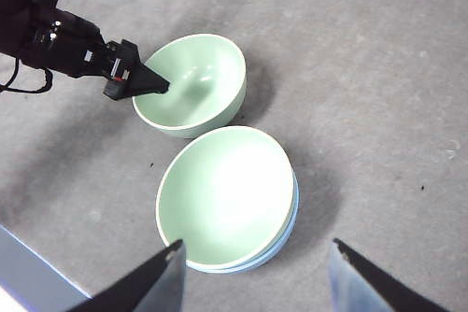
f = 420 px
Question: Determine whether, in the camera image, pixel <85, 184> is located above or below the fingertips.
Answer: above

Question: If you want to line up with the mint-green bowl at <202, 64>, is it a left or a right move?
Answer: left

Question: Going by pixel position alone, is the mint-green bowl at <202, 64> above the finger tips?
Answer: yes

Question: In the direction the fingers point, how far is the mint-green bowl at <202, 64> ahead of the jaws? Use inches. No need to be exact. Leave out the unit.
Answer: 16

